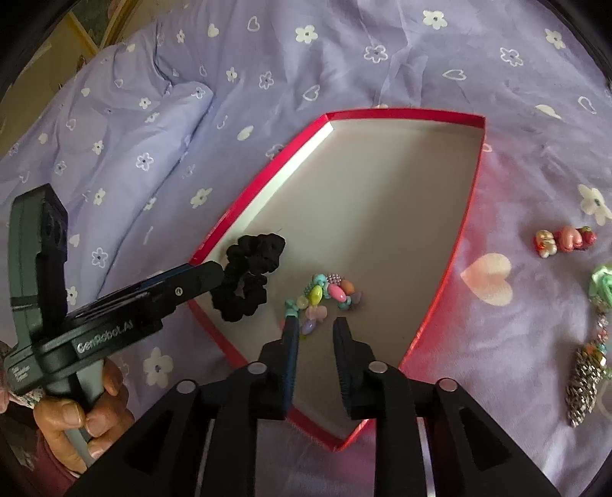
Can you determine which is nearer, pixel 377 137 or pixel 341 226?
pixel 341 226

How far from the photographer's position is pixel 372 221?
7.05 inches

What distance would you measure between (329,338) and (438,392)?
8.7cm

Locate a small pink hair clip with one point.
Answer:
(565, 240)

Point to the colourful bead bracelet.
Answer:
(325, 296)

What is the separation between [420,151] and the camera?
19.7 centimetres

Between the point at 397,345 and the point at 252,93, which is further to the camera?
the point at 252,93

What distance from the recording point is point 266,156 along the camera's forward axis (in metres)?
0.30

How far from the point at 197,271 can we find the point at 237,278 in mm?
55

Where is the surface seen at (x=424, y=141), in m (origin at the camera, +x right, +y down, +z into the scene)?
(0.117, -0.125, 0.201)

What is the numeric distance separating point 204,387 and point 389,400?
0.06 meters

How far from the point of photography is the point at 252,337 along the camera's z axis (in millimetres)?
169

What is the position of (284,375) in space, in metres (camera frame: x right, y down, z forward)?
(-0.009, 0.040, 0.076)

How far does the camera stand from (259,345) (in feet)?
0.53

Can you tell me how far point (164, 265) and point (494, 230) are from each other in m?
0.36

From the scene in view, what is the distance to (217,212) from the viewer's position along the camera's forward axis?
0.29 m

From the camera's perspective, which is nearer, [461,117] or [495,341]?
[495,341]

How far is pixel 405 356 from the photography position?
94 mm

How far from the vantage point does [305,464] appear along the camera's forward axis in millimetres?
85
